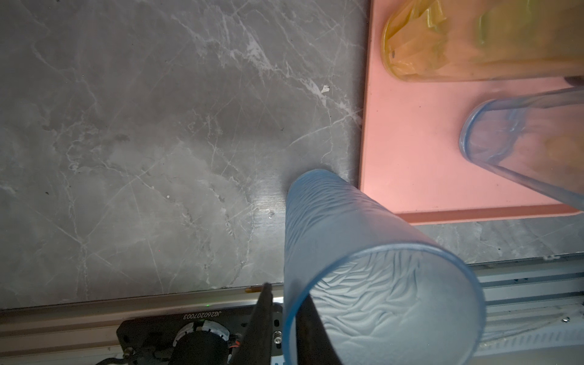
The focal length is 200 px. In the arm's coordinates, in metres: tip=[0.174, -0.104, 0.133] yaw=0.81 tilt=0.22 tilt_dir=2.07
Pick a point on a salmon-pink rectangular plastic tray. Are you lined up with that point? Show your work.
Salmon-pink rectangular plastic tray: at (418, 176)
Where the gripper would land: (278, 198)
Error right in the picture ≈ 0.146 m
Error up in the picture ≈ 0.020 m
Picture right, in the arm's axes = (cos(yaw), sin(yaw)) = (cos(0.81), sin(0.81)) = (0.689, 0.724)
Picture up, in the arm's axes = (-sin(yaw), cos(yaw)) = (-0.724, 0.689)
Move = error right * picture right + error up * picture up = 0.146 * (0.689, 0.724) + 0.020 * (-0.724, 0.689) = (0.086, 0.119) m
Goal = tip + move = (0.174, -0.104) + (0.086, 0.119) = (0.260, 0.015) m
Length of the move = sqrt(0.086^2 + 0.119^2) = 0.147 m
Lined up (within 0.02 m)? 0.147 >= 0.02, so no
